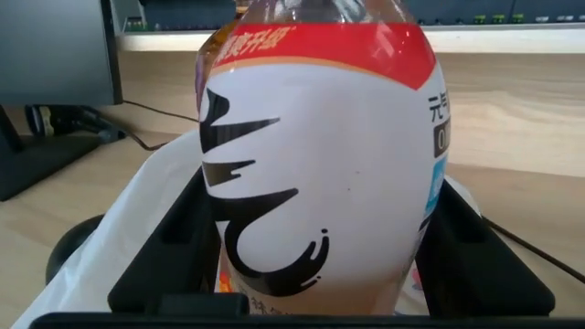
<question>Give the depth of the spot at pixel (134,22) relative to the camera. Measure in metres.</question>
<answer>0.382 meters</answer>
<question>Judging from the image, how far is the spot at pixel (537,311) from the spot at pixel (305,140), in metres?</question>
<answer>0.060 meters</answer>
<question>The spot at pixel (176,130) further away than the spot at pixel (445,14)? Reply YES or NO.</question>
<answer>YES</answer>
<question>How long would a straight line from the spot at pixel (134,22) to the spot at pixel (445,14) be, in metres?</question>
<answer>0.368 meters</answer>
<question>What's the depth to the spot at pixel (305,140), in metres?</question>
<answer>0.063 meters</answer>
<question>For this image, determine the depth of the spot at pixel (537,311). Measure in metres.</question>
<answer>0.061 meters</answer>
